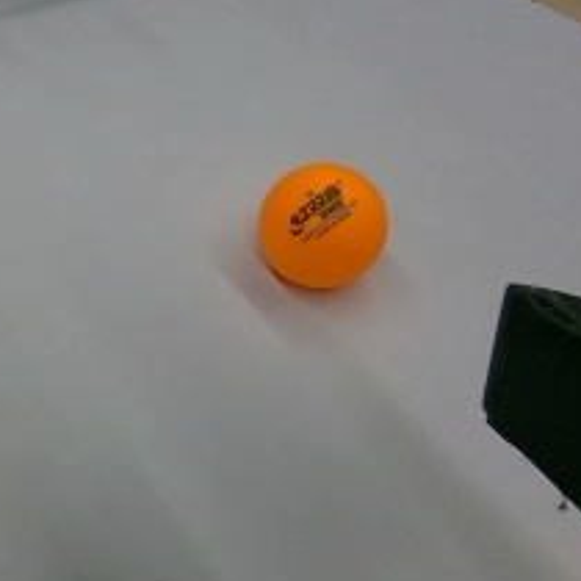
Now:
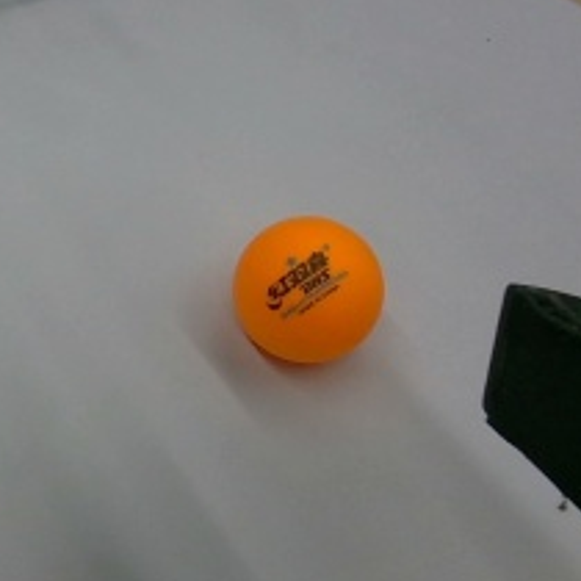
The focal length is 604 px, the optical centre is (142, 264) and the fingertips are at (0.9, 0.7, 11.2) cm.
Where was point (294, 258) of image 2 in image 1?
[312, 191]
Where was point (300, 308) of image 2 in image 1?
[318, 231]
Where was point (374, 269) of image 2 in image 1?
[380, 202]
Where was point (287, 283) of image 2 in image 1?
[307, 211]
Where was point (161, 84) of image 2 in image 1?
[182, 70]
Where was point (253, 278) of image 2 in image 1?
[276, 211]
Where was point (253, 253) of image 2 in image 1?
[276, 191]
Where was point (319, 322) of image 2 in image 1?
[334, 245]
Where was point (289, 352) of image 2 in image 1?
[306, 277]
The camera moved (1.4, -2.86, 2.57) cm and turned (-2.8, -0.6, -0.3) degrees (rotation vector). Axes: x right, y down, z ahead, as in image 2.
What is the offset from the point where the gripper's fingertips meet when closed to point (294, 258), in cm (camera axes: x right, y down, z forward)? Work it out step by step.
Same point in image 1: (312, 191)
Lens distortion: small
Without the rotation = (312, 191) rotated by (2.8, 0.6, 0.3) degrees = (321, 162)
Disparity in y = 162 − 258 = -96 px
Pixels from centre = 162 − 264 = -102 px
Depth = (focal length × move down − pixels from centre × move ahead) ÷ disparity = (604 × (-2.86) − (-102) × 2.57) ÷ (-96) = (-1727.44 − (-262.14)) ÷ (-96) = -1465.3 ÷ (-96) = 15.3 cm
Right of the camera = (x − centre x) × depth ÷ focal length = (294 − 142) × 15.3 ÷ 604 = 3.9 cm
Down from the camera = (y − centre y) × depth ÷ focal length = (258 − 264) × 15.3 ÷ 604 = -0.2 cm
Offset = (right, down, depth) − fingertips = (3.9, -0.2, 15.3) − (0.9, 0.7, 11.2) = (3.0, -0.9, 4.1) cm
Between the fingers? no
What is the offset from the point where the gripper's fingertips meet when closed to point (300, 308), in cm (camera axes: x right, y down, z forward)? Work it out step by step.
Same point in image 1: (318, 231)
Lens distortion: small
Without the rotation = (318, 231) rotated by (2.8, 0.6, 0.3) degrees = (326, 202)
Disparity in y = 202 − 308 = -106 px
Pixels from centre = 202 − 264 = -62 px
Depth = (focal length × move down − pixels from centre × move ahead) ÷ disparity = (604 × (-2.86) − (-62) × 2.57) ÷ (-106) = (-1727.44 − (-159.34)) ÷ (-106) = -1568.1 ÷ (-106) = 14.8 cm
Right of the camera = (x − centre x) × depth ÷ focal length = (300 − 142) × 14.8 ÷ 604 = 3.9 cm
Down from the camera = (y − centre y) × depth ÷ focal length = (308 − 264) × 14.8 ÷ 604 = 1.1 cm
Offset = (right, down, depth) − fingertips = (3.9, 1.1, 14.8) − (0.9, 0.7, 11.2) = (3.0, 0.4, 3.6) cm
Between the fingers? no
